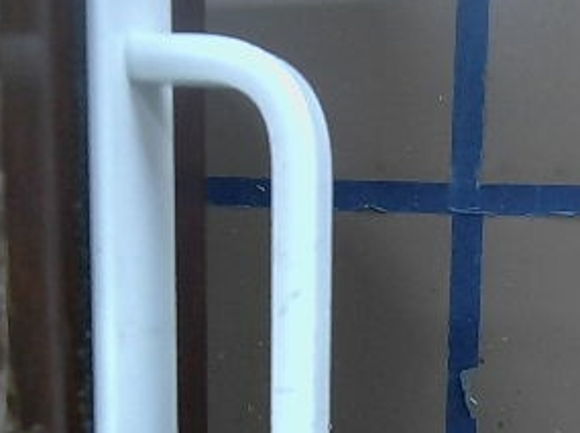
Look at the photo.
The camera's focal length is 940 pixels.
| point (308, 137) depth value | 14.8 cm |
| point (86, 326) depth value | 14.9 cm |
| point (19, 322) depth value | 13.5 cm |
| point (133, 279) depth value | 15.2 cm |
